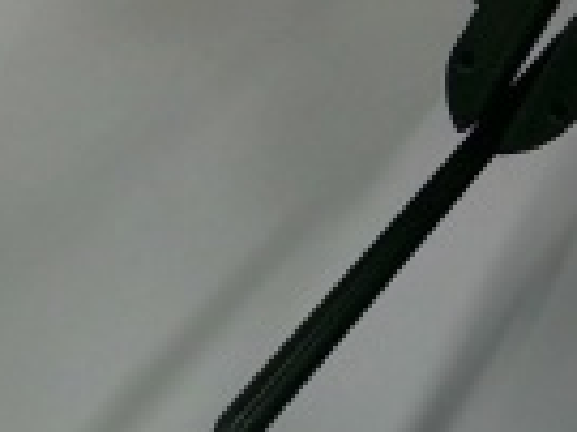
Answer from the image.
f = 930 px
Euclidean distance the spot at (297, 96) to the spot at (267, 181) (cm): 3
Euclidean distance the spot at (463, 280) to the spot at (416, 109) (cm): 6
Euclidean distance the spot at (198, 109) to the spot at (87, 258) (cm): 6
camera-nearest of the spot at (416, 109) and the spot at (87, 258): spot at (87, 258)
